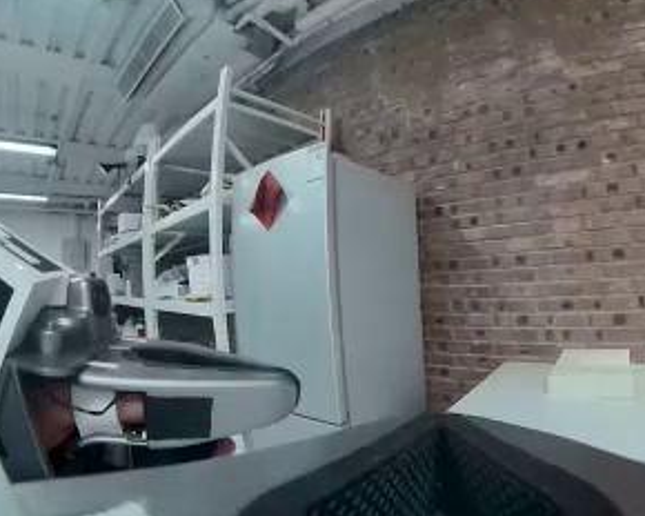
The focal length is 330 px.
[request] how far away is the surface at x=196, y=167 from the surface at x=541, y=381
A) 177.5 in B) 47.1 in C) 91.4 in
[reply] C
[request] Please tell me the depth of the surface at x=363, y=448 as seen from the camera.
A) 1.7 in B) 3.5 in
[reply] B
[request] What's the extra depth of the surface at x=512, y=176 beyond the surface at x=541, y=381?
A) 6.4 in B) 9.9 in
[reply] B
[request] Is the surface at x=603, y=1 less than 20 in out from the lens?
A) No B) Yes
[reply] A
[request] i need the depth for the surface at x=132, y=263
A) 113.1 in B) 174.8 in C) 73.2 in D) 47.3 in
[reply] A
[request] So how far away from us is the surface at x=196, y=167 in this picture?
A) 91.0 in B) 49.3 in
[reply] A
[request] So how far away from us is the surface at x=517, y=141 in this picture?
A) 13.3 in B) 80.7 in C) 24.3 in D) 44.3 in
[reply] D
